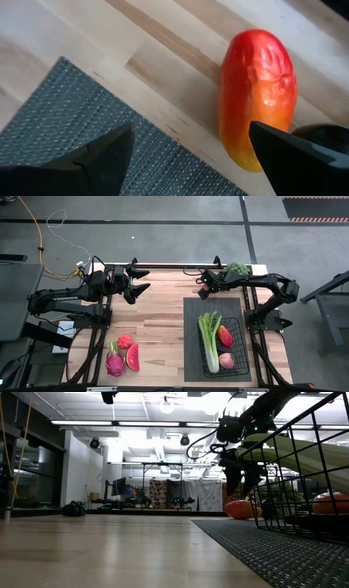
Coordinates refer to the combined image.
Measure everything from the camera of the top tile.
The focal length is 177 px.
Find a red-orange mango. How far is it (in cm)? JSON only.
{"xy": [259, 93], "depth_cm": 12.5}
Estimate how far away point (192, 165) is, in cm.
17.7
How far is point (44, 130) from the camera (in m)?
0.175
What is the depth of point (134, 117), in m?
0.178
